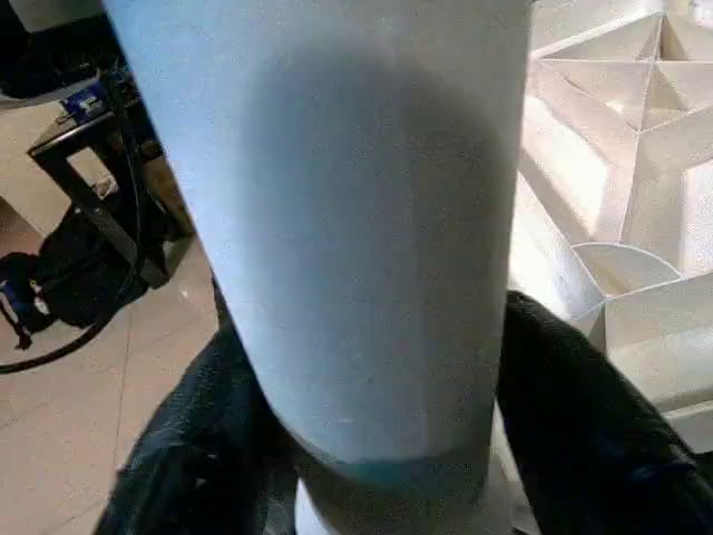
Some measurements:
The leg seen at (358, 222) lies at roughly 51 mm from the camera.
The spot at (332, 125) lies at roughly 46 mm from the camera.
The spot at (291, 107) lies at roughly 45 mm from the camera.
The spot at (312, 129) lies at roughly 46 mm from the camera.
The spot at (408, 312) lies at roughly 58 mm from the camera.
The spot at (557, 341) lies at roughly 76 mm from the camera.
